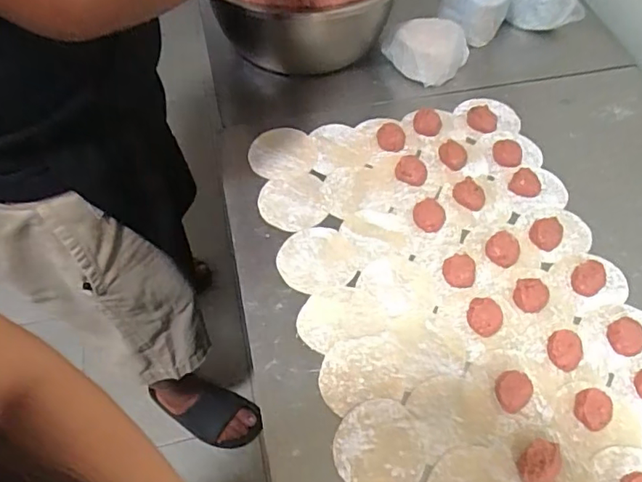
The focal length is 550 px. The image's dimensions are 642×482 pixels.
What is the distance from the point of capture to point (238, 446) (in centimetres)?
121.9

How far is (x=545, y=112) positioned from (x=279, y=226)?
0.382 m

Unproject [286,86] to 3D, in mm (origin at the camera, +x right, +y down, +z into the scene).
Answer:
(-45, -206, 745)

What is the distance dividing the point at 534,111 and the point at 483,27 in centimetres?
15.0

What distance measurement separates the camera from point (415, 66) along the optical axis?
715 millimetres

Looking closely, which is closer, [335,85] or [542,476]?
[542,476]

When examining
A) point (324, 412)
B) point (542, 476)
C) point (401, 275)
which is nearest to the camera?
point (542, 476)

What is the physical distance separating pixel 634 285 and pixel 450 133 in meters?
0.272

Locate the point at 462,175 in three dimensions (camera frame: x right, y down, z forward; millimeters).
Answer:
(167, -76, 639)

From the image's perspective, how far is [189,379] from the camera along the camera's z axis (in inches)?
46.72

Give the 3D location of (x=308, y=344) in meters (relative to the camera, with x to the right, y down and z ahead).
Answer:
(-0.012, 0.101, 0.529)

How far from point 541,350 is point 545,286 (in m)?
0.067

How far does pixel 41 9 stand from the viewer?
1.373 ft

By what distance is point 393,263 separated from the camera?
581mm

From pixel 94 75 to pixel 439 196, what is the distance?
1.235 feet

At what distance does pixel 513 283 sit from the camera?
55.9 centimetres

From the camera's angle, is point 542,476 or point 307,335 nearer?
point 542,476

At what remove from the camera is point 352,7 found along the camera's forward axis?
2.096 ft

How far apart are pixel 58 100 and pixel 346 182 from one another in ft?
1.018

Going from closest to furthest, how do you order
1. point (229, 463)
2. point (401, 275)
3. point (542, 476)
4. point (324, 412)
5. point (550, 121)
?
point (542, 476) < point (324, 412) < point (401, 275) < point (550, 121) < point (229, 463)

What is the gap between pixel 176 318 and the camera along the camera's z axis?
2.981 ft

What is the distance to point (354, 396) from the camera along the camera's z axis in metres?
0.499

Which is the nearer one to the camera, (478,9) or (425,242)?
(425,242)
